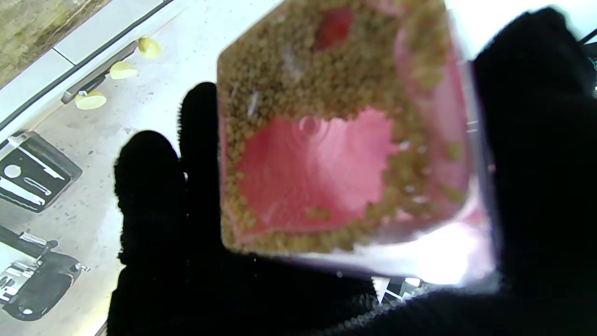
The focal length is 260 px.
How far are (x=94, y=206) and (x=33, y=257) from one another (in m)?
0.12

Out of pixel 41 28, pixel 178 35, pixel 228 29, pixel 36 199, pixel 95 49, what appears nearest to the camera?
pixel 41 28

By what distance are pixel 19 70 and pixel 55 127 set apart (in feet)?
0.41

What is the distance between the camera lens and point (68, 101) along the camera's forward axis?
448 millimetres

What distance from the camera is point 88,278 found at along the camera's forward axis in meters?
0.45

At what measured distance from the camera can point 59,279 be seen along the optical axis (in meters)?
0.43

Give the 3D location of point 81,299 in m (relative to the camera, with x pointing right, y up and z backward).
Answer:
(-0.369, -0.236, -0.445)

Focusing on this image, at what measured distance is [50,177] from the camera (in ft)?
1.40

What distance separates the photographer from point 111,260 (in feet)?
1.54

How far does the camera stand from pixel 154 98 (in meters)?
0.52

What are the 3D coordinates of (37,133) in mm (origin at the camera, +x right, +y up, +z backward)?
(-425, 57, -421)

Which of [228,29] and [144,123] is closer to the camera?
[144,123]

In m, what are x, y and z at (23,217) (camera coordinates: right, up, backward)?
(-0.435, -0.082, -0.407)

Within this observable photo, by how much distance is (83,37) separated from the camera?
18.31 inches

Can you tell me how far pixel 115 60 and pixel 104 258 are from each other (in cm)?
37.5

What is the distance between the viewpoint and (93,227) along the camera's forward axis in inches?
17.93

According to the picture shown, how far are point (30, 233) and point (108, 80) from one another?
0.965ft

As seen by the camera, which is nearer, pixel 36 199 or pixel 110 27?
pixel 36 199

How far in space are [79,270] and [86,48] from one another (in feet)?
1.33

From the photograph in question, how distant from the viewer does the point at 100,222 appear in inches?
18.16

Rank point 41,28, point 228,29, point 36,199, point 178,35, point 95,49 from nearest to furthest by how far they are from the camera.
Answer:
point 41,28, point 36,199, point 95,49, point 178,35, point 228,29

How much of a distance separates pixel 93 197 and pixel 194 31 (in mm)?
408

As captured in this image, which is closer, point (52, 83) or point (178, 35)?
point (52, 83)
